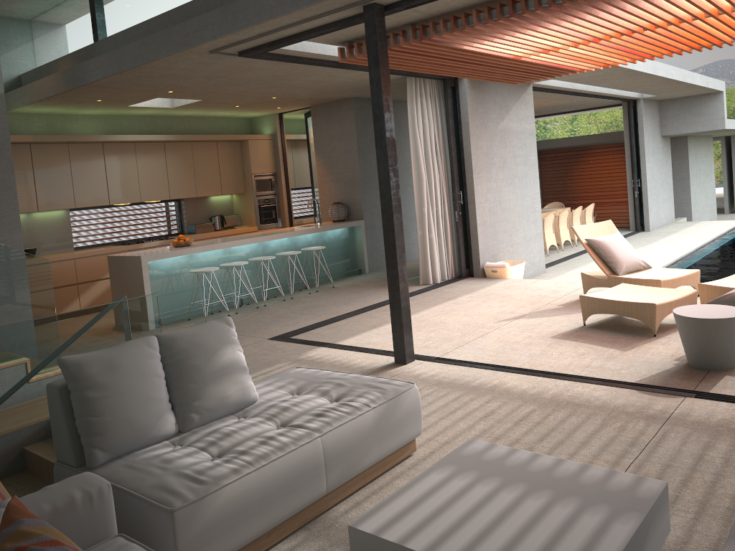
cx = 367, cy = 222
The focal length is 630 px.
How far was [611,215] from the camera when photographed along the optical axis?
67.7 feet

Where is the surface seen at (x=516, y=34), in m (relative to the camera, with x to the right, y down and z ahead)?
(1.39, -1.76, 5.94)

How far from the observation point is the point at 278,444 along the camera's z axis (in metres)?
2.83

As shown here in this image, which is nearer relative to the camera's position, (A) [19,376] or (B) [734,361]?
(A) [19,376]

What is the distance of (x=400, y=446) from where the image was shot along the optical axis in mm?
3377

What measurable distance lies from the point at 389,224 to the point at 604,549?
3.33 meters

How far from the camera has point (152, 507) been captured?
240 centimetres

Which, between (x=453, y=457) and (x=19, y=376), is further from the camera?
(x=19, y=376)

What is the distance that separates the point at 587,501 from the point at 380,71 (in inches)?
141

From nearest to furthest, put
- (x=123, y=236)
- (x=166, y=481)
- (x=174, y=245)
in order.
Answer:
(x=166, y=481) < (x=174, y=245) < (x=123, y=236)

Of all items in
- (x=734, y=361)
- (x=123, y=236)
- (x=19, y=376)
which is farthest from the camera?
(x=123, y=236)

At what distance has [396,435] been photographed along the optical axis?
132 inches

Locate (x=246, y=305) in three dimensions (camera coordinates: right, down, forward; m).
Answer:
(-1.66, 1.14, 8.68)

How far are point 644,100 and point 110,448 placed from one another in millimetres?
15594

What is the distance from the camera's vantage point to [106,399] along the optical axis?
111 inches

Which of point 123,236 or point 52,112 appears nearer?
point 52,112

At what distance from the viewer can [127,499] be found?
2.52 m

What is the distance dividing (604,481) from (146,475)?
1.87m

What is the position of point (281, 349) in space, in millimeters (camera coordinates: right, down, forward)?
(-825, 1227, 6104)

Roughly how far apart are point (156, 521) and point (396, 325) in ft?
10.1

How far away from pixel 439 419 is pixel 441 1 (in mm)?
3292

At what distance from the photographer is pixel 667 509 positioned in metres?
2.48

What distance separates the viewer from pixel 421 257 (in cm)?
901
